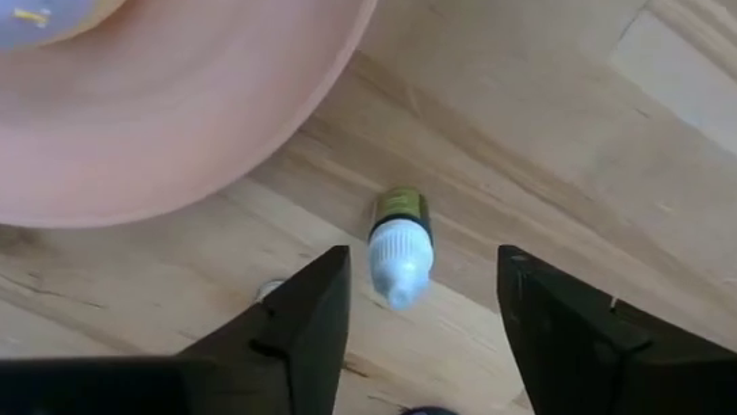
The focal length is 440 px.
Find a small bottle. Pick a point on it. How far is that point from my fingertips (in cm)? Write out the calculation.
Where the fingertips would meet: at (428, 261), depth ≈ 10.9 cm
Small bottle: at (401, 242), depth ≈ 11.0 cm
Ahead = object depth − fingertip depth = 11.0 − 10.9 = 0.1 cm
Right of the fingertips ≈ -0.7 cm
Down from the fingertips ≈ -0.5 cm
Distance = √(ahead² + right² + down²) = √(0.1² + (-0.7)² + (-0.5)²) = 0.9 cm
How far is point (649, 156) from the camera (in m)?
0.129
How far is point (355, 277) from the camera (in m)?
0.151
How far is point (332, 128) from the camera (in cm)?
13.6
